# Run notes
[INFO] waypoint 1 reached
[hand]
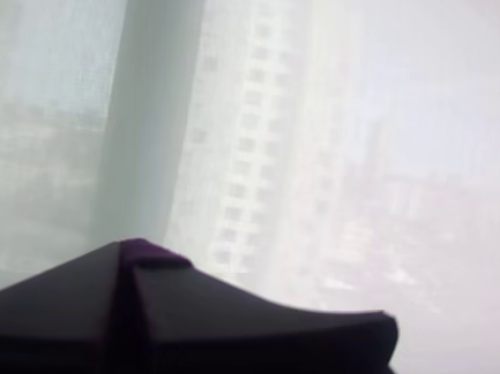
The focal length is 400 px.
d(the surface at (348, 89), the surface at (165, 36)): 31 cm
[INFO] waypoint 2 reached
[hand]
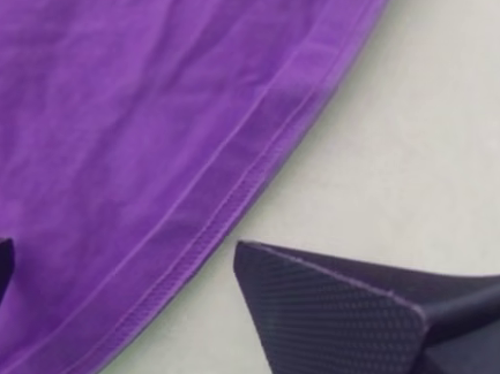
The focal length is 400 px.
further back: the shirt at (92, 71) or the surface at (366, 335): The shirt at (92, 71)
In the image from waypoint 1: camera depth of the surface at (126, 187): 60 cm
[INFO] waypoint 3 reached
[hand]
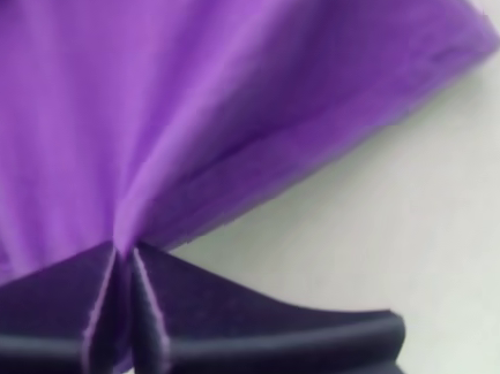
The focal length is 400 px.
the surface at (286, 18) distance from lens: 14 cm
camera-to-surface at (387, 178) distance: 20 cm
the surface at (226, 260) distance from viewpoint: 18 cm
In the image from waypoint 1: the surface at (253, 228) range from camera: 65 cm
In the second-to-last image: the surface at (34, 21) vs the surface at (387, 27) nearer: The surface at (34, 21)
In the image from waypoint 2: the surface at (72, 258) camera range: 11 cm
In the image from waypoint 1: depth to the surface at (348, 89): 64 cm
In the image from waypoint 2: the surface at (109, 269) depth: 11 cm
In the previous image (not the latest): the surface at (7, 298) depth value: 10 cm
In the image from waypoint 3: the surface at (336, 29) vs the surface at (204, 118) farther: The surface at (336, 29)
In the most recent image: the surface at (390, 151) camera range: 20 cm
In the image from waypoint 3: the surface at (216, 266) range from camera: 18 cm
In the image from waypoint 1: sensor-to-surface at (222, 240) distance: 64 cm
